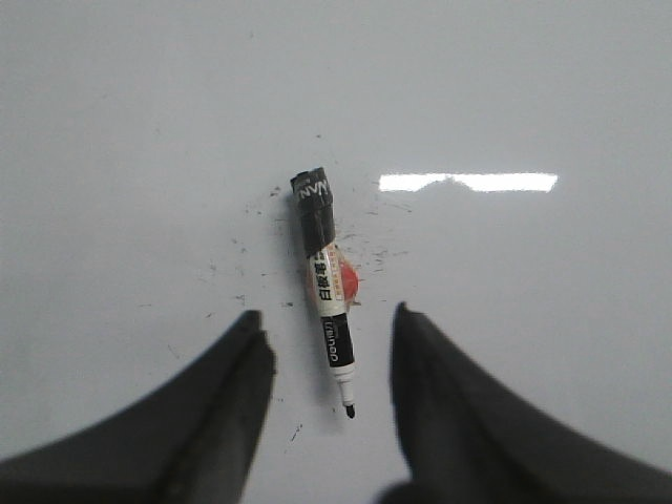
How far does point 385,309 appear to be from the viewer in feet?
1.003

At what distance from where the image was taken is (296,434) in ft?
1.016

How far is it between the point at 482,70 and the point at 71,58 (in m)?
0.240

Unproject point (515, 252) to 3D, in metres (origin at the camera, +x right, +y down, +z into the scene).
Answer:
(0.104, 0.014, 0.303)

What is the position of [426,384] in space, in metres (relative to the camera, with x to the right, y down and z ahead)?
(0.017, 0.030, 0.098)

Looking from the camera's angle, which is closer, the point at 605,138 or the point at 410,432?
the point at 410,432

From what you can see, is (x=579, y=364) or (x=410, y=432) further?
(x=579, y=364)

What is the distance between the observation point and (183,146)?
30.4 centimetres

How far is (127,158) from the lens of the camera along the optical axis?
1.001ft

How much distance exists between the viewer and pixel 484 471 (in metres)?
0.074

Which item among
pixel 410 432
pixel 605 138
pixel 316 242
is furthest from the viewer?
pixel 605 138

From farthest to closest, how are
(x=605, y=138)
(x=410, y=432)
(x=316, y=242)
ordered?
(x=605, y=138) > (x=316, y=242) > (x=410, y=432)

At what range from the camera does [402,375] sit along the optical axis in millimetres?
112

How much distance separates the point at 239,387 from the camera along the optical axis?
0.092m

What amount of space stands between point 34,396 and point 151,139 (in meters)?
0.168

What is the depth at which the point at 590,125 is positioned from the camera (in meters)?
0.300

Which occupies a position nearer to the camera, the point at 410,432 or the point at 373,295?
the point at 410,432

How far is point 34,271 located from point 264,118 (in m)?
0.163

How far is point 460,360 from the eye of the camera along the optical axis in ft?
0.315

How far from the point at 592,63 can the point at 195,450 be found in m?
0.310

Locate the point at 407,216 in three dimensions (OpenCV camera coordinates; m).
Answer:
(0.042, -0.007, 0.304)

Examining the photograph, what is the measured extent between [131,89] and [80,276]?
114mm
